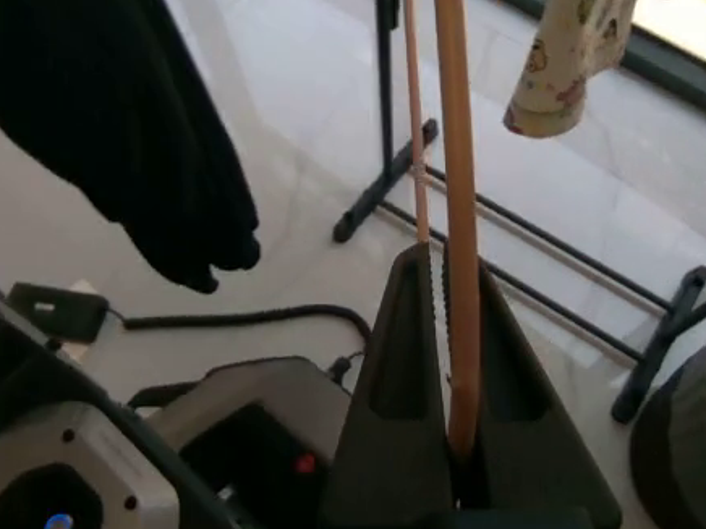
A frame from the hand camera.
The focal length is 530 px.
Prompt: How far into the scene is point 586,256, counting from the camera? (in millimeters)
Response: 1061 mm

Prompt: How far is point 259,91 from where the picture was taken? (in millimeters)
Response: 1300 mm

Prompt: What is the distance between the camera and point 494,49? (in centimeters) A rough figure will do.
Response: 127 cm

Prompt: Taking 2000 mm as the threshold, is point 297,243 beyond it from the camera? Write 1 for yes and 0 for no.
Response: 0

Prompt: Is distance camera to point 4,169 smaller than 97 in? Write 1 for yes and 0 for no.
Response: 1

